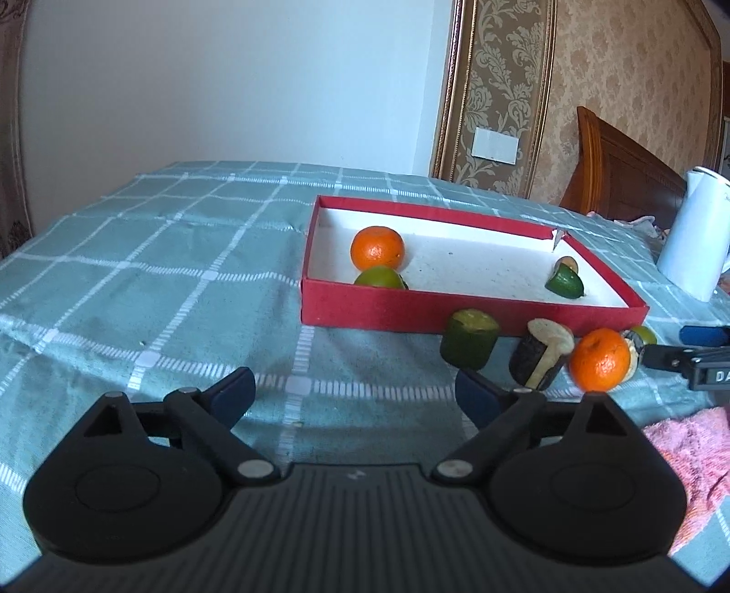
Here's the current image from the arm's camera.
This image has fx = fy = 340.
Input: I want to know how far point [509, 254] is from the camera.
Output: Roughly 368mm.
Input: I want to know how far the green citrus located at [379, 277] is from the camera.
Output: Roughly 216mm.
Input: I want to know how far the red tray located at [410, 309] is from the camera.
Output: Roughly 209mm.
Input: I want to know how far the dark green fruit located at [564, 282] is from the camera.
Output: Roughly 286mm.
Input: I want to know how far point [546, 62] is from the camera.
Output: Roughly 794mm.
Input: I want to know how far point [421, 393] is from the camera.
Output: Roughly 175mm.
